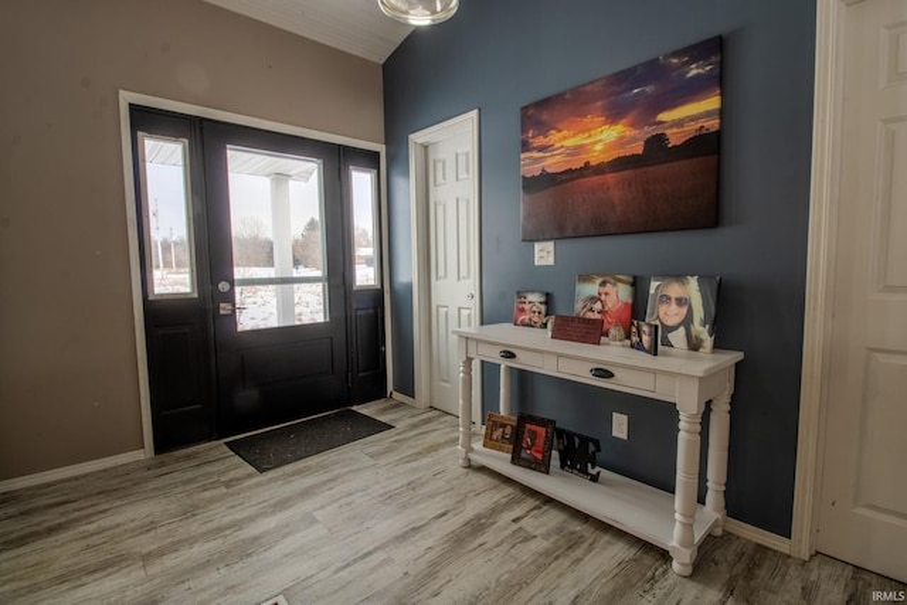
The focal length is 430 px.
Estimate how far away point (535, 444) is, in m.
2.268
